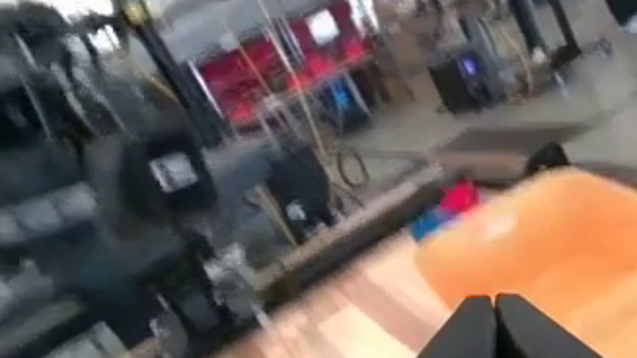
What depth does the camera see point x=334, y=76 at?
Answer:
The depth is 4931 millimeters.
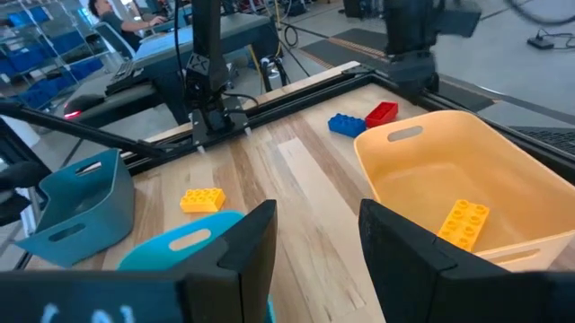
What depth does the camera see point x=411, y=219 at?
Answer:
The depth is 339 millimeters.
